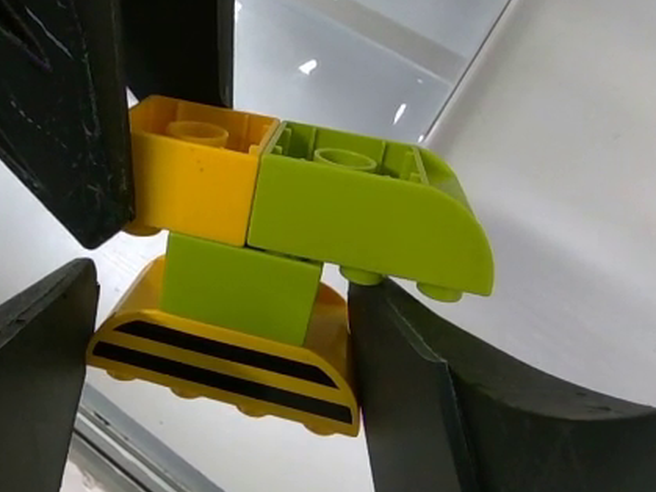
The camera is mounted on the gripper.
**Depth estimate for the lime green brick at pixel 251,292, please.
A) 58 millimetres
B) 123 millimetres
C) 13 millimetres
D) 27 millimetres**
B

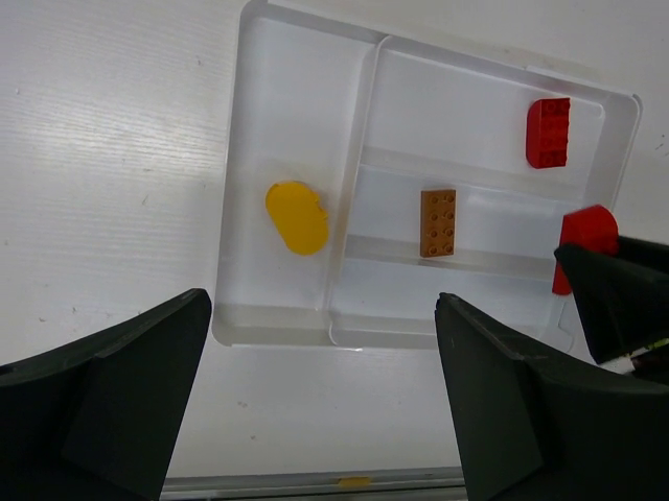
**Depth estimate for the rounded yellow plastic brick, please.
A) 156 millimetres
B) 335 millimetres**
B

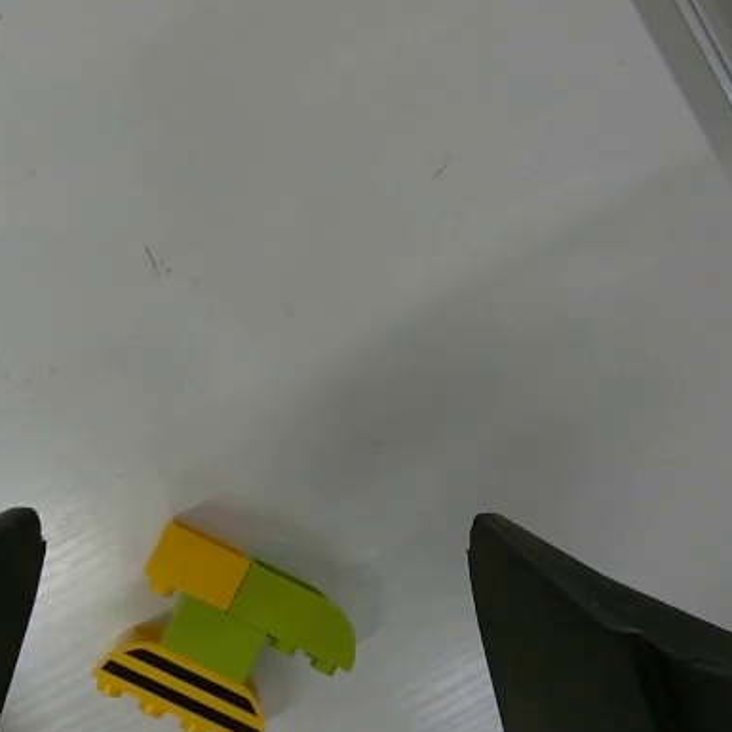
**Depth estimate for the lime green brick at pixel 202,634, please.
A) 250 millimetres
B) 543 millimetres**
A

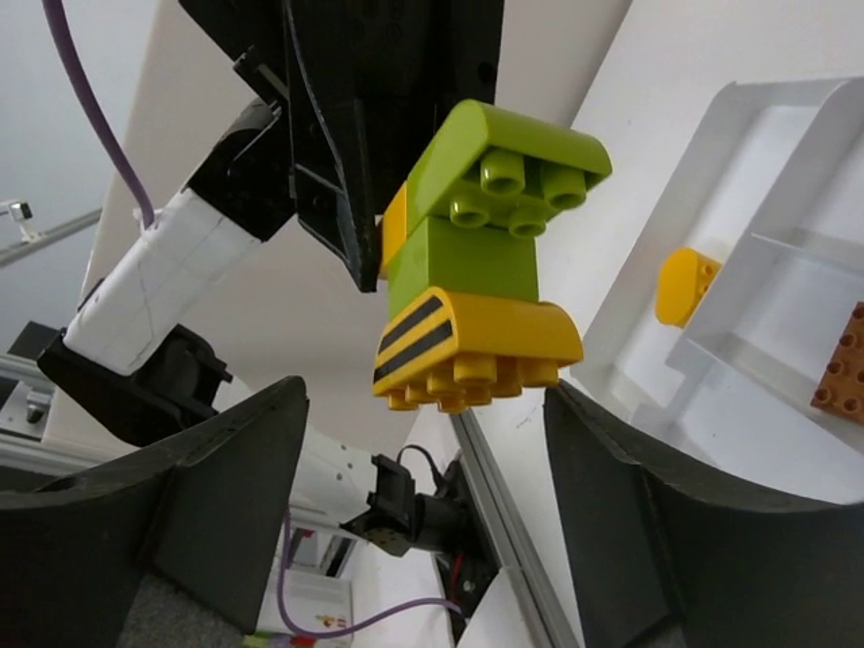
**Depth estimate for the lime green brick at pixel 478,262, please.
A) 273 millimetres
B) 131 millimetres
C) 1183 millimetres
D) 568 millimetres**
B

